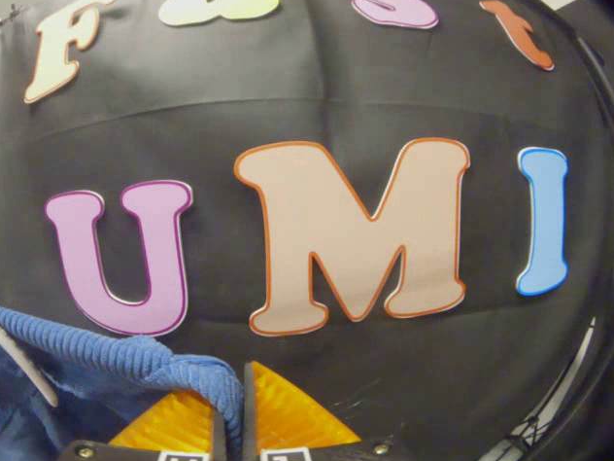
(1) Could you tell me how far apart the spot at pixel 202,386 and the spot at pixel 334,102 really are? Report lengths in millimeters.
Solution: 430 mm
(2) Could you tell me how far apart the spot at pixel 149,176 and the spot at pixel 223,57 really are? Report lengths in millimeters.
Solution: 248 mm
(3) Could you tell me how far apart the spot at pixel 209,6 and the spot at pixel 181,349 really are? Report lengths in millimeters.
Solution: 707 mm
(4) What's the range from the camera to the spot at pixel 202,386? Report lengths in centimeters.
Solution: The depth is 10 cm.
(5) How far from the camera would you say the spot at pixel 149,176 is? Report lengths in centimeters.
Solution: Roughly 41 cm.
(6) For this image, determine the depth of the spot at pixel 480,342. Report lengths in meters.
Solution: It's roughly 0.45 m from the lens.
